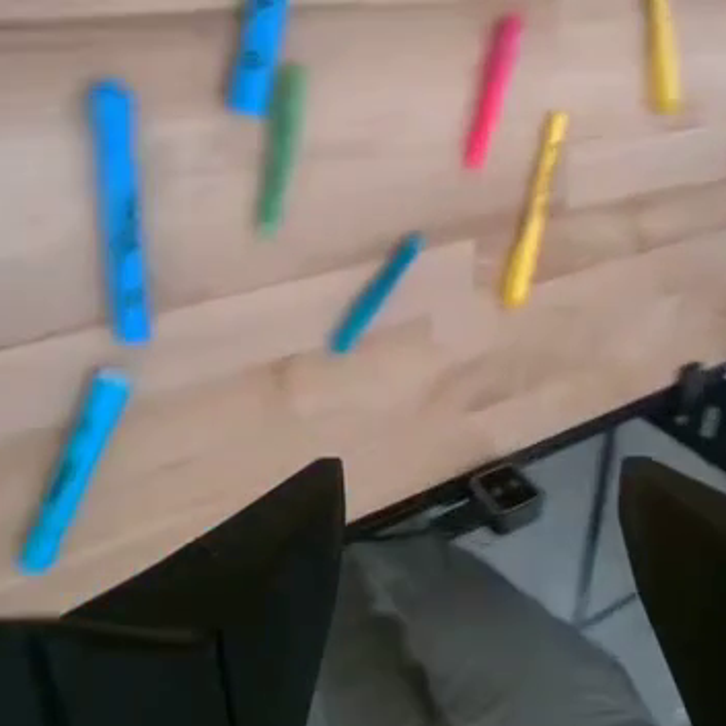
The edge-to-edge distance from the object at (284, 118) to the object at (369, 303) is 7.3 centimetres.
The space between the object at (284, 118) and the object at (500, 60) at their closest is 10.7 centimetres.
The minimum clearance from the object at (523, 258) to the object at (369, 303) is 7.6 centimetres.
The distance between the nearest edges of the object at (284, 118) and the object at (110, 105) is 6.1 centimetres.
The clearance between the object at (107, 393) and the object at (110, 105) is 1.6 centimetres.
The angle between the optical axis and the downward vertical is 38 degrees.
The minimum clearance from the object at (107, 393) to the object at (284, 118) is 10.5 centimetres.
